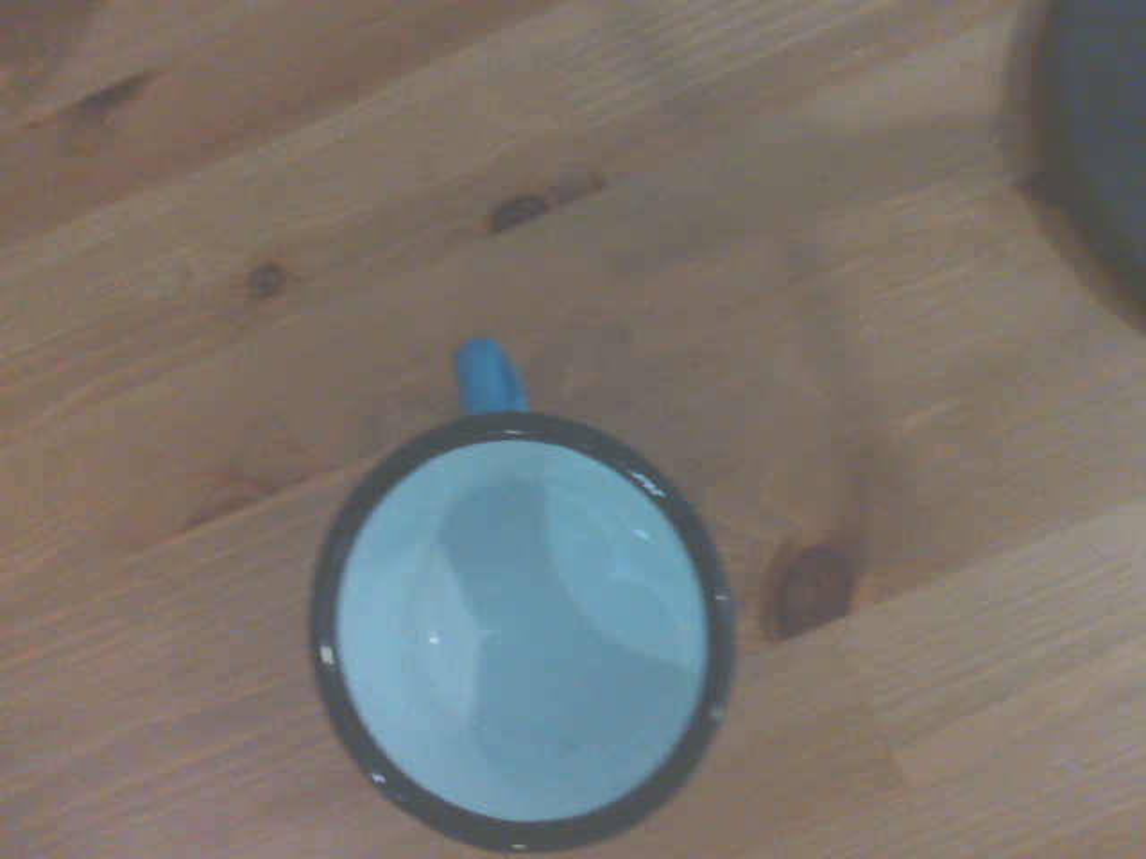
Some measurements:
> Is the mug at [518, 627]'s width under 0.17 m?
yes
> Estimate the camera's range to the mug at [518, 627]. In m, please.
approx. 0.31 m
